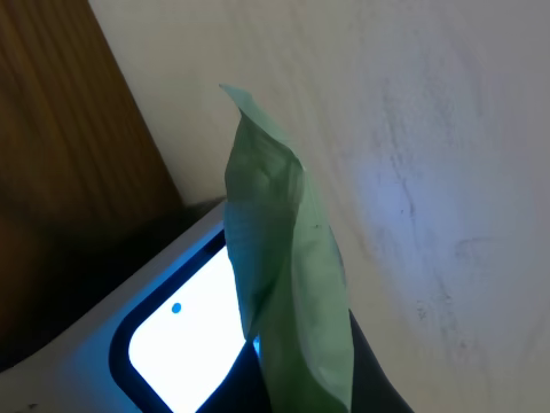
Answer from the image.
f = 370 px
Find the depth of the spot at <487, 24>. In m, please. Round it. Roughly 0.15 metres.
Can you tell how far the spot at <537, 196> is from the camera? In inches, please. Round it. Roughly 7 inches.
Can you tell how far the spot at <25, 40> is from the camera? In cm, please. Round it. Roughly 19 centimetres.
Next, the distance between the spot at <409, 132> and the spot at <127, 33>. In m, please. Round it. Roughly 0.17 metres.
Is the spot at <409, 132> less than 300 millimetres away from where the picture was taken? Yes.
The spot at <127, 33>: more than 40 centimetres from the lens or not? No.
